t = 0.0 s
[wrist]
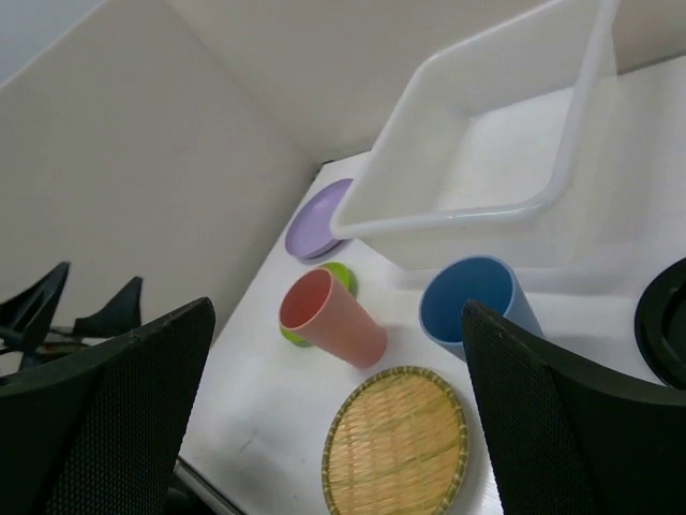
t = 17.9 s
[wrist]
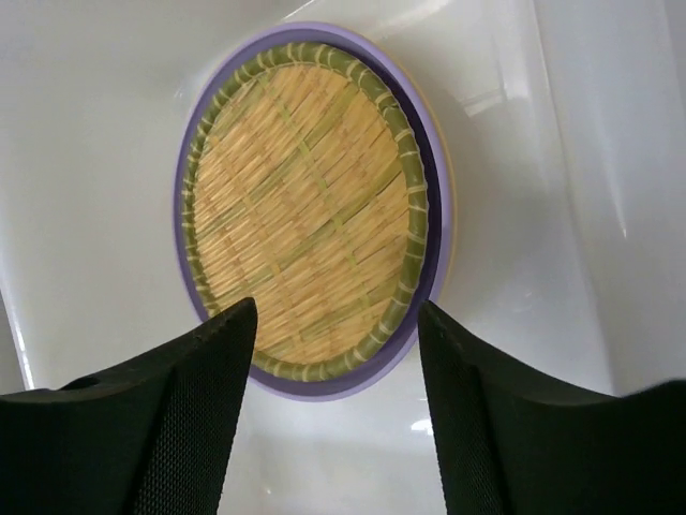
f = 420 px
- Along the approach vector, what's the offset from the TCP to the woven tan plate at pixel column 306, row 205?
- 3.4 in
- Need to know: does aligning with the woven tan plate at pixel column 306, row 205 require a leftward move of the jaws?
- Yes
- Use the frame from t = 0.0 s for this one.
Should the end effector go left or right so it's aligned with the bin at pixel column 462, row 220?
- Right
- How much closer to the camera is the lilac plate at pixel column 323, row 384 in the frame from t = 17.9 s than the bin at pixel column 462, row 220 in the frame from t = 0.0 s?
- 7.4 in
